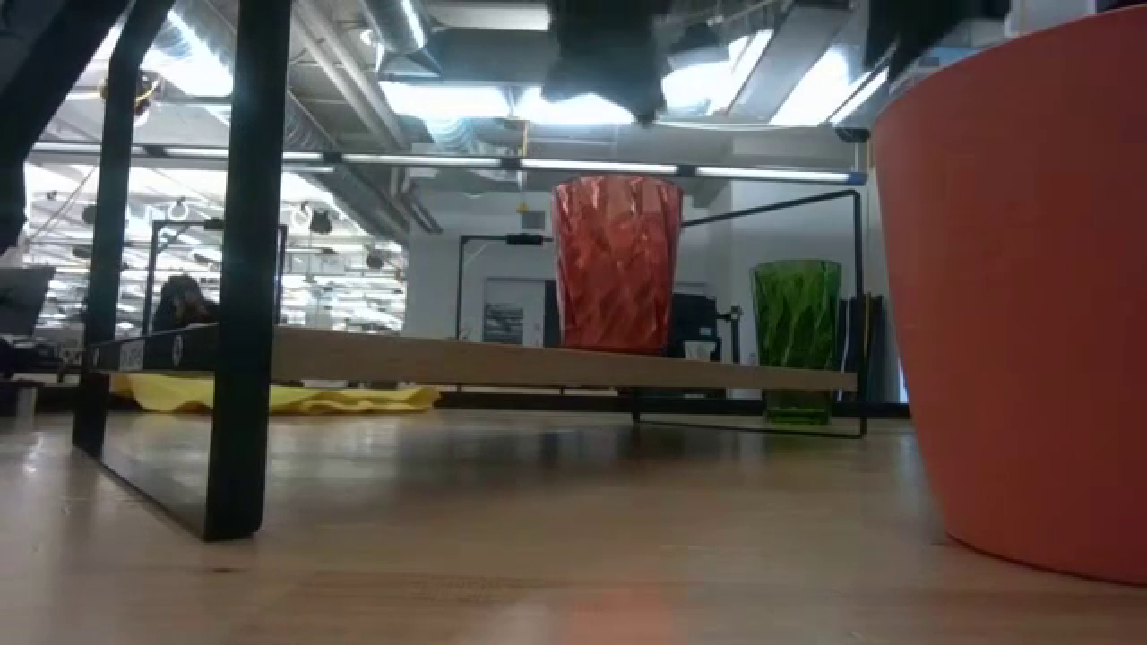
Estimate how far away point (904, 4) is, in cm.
50.1
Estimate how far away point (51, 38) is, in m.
0.383
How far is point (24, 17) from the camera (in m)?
0.377
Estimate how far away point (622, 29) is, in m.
0.411
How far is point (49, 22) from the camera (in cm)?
37.9
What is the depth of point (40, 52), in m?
0.381
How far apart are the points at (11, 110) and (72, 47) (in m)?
0.058
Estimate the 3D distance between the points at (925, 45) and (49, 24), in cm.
68.6
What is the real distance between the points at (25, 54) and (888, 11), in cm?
65.6
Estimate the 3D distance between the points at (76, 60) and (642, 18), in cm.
39.5
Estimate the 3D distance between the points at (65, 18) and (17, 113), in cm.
7.0
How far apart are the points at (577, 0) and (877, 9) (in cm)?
29.4
